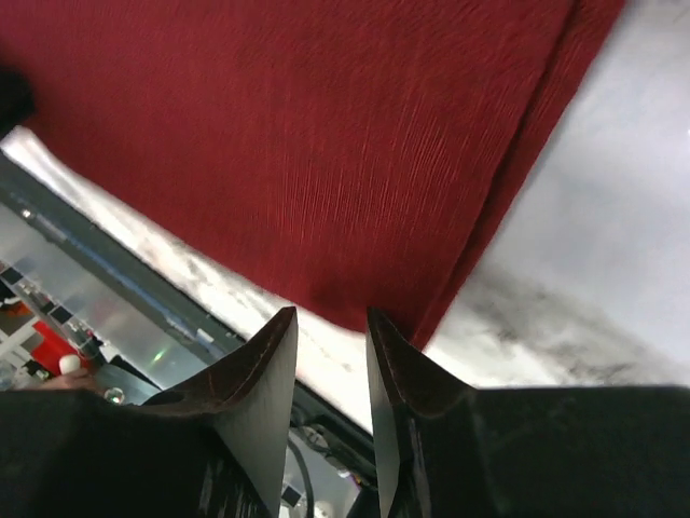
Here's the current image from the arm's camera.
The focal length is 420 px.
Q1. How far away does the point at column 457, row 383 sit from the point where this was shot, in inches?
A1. 3 inches

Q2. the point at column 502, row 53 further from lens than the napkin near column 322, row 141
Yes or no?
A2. no

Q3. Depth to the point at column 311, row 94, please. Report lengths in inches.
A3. 5 inches

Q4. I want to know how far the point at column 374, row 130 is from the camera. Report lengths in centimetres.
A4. 11 centimetres

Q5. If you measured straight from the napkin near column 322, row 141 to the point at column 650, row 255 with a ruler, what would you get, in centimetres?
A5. 9 centimetres

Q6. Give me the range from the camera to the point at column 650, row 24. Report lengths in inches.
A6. 3 inches

